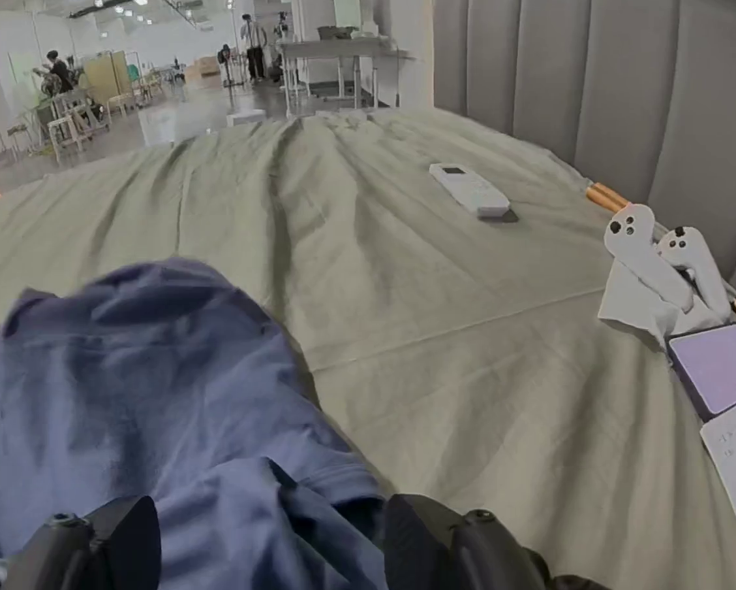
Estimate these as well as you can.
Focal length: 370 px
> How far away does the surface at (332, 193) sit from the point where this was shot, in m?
0.407
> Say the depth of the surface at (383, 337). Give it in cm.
23.0
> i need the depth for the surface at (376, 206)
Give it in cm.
38.0
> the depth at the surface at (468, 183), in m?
0.423
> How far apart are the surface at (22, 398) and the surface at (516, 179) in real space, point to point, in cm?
57.5
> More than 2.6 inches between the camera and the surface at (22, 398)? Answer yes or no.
Yes.
